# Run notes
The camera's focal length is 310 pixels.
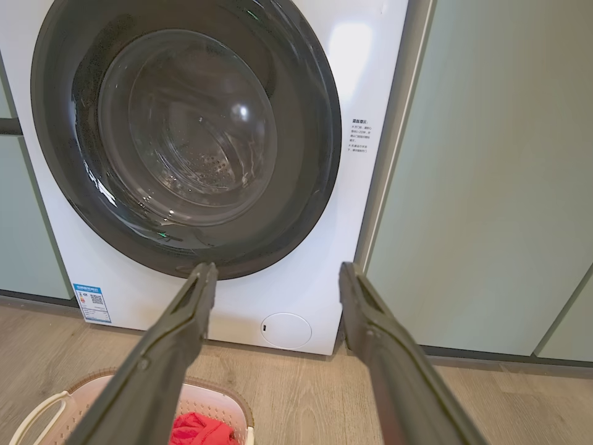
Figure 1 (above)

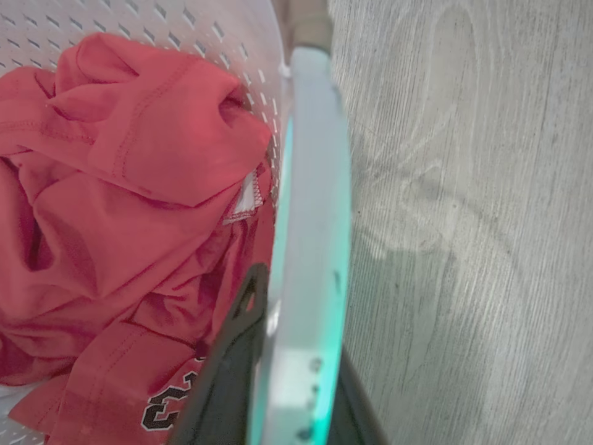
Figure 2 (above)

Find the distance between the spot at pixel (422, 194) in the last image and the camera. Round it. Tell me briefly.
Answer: Depth: 22 cm.
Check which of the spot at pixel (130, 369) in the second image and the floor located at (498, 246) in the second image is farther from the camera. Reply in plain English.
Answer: Looks like the floor located at (498, 246) in the second image.
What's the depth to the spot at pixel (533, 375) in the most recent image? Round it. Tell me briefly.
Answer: Roughly 23 cm from the viewpoint.
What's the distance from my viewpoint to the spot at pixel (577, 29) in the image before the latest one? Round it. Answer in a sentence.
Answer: The spot at pixel (577, 29) in the image before the latest one sits about 42 cm away.
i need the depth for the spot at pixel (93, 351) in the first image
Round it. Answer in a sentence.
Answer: The camera is 67 cm from the spot at pixel (93, 351) in the first image.
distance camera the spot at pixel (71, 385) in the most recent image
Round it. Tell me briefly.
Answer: Estimated at 14 cm.
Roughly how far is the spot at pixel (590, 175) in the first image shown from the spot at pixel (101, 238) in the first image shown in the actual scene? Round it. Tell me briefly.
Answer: 89 cm or so.
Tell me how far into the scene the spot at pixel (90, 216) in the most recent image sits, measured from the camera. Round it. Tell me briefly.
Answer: Roughly 14 cm.
